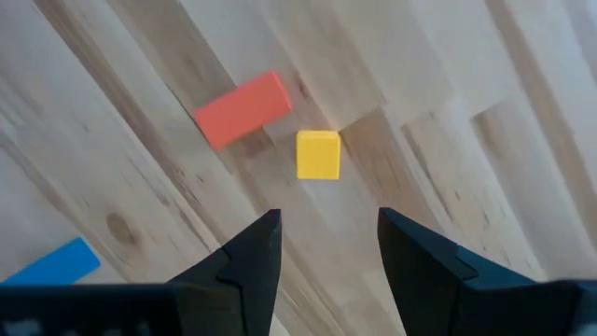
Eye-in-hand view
The yellow cube within 8 inches of the fingers' ends?
[A] Yes
[B] No
=> A
